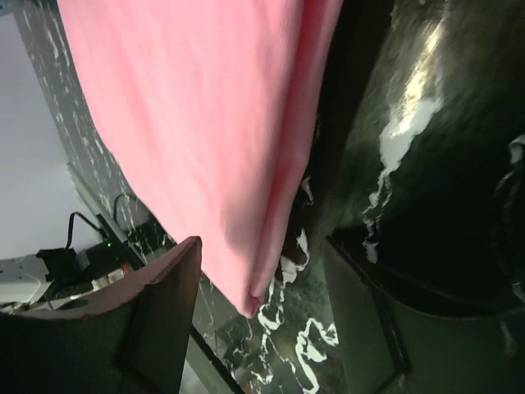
Distance from the claw tips to the pink cloth at column 201, row 88 is estimated at 7cm.
